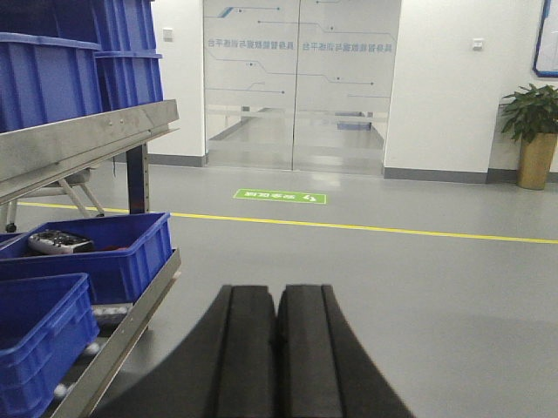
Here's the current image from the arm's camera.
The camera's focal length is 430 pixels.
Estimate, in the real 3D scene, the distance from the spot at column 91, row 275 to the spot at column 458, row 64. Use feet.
Roughly 12.4 ft in a straight line.
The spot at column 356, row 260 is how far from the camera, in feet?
Estimated at 7.9 ft.
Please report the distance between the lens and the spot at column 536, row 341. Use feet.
Somewhere near 5.6 ft.
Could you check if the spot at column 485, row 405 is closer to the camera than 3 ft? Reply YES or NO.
NO.
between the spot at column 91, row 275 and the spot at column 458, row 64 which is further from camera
The spot at column 458, row 64 is the farther one.
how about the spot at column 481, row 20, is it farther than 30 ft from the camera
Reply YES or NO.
NO.
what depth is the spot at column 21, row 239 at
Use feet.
Its depth is about 4.7 ft.
